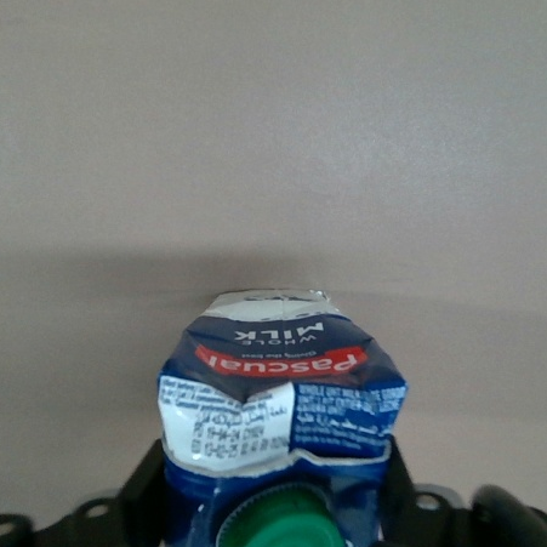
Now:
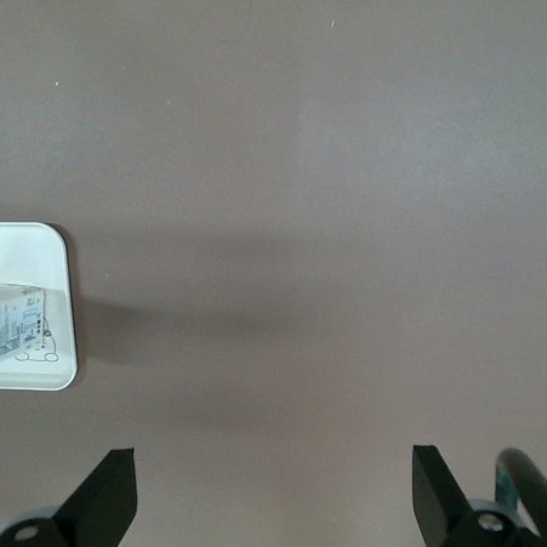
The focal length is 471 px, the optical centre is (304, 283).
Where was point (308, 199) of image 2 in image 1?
[48, 150]
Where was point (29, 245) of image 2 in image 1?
out of view
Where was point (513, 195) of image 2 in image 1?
[413, 130]
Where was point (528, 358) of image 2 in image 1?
[459, 413]
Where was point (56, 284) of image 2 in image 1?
out of view
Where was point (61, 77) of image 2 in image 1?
out of view
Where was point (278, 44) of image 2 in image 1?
out of view
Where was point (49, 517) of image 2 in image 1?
on the gripper
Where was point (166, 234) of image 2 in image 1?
out of view
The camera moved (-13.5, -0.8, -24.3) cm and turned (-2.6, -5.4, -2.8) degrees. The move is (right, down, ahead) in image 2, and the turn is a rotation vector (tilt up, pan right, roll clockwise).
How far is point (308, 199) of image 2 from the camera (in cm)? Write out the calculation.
Same point in image 1: (48, 150)
Lens distortion: small
With the camera's turn undone = (48, 150) rotated by (2.6, 5.4, 2.8) degrees = (107, 122)
Shift in x = 107 - 308 = -201 px
Pixels from centre = 107 - 304 = -197 px
Depth = (focal length * move right - pixels from centre * move ahead) / shift = (471 * (-13.5) - (-197) * (-24.3)) / (-201) = (-6358.5 - 4787.1) / (-201) = -11145.6 / (-201) = 55.5 cm
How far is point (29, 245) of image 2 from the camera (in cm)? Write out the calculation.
Same point in image 1: out of view, so can't triangulate
Estimated depth ~ 57.9 cm
